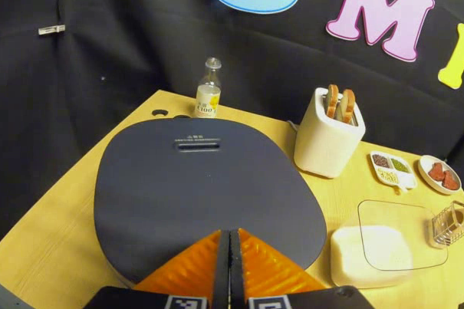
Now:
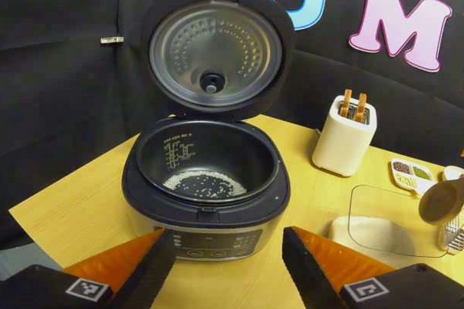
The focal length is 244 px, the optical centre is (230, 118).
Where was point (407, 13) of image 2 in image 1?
[390, 2]
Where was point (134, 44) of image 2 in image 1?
[79, 32]
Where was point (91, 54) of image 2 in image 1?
[29, 48]
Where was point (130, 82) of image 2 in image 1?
[76, 76]
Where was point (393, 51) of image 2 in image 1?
[372, 40]
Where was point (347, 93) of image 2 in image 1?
[333, 89]
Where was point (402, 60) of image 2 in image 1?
[380, 49]
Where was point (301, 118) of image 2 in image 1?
[271, 109]
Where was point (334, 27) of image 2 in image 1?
[311, 12]
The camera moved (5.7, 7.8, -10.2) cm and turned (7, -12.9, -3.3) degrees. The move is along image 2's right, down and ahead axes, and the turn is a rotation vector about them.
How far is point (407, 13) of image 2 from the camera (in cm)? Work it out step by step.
Match in image 1: (390, 2)
Lens distortion: too large to triangulate
Depth ≈ 59.0 cm
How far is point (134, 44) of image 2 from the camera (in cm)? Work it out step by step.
Match in image 1: (79, 32)
Lens distortion: too large to triangulate
Depth ≈ 97.2 cm
